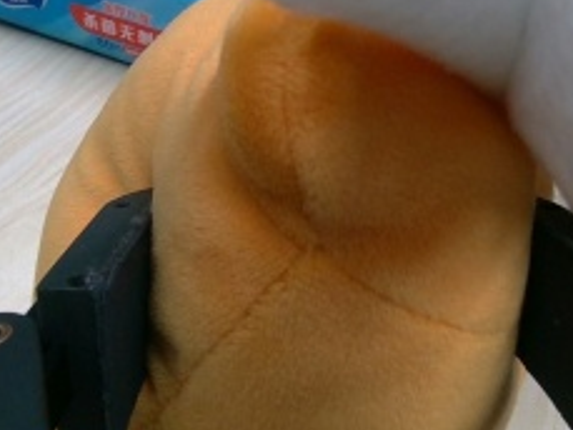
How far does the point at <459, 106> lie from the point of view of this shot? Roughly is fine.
3 in

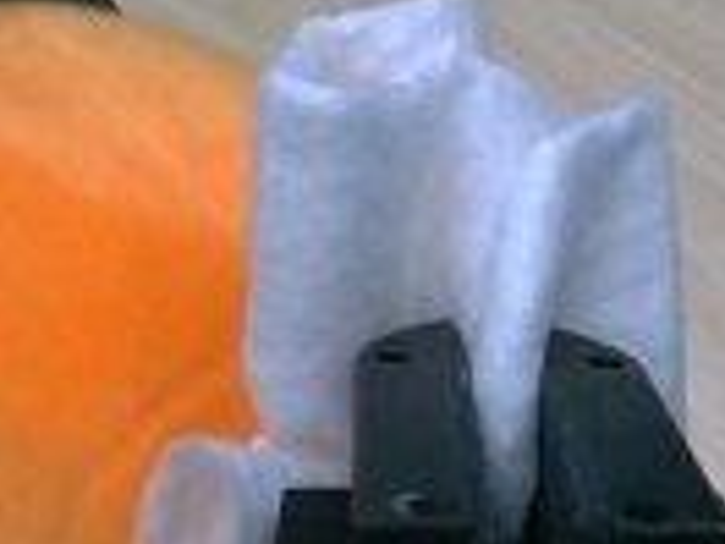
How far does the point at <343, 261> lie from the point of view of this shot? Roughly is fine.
4 in

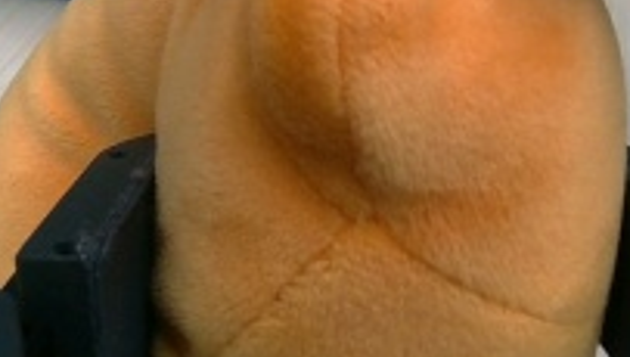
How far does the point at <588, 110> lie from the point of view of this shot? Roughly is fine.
3 in

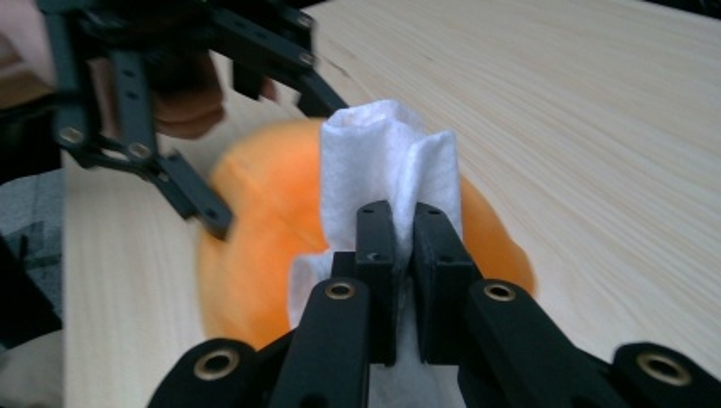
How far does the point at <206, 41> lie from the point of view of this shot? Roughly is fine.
7 in

